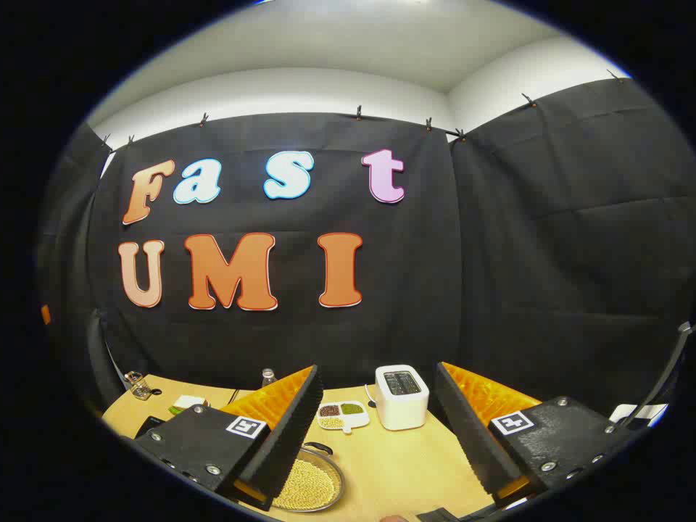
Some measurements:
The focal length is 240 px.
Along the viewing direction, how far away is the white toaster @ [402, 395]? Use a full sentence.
The scene depth at the white toaster @ [402, 395] is 17.7 in.

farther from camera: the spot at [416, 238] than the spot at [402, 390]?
Yep

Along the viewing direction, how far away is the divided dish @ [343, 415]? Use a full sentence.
The divided dish @ [343, 415] appears at a camera distance of 21.1 in.

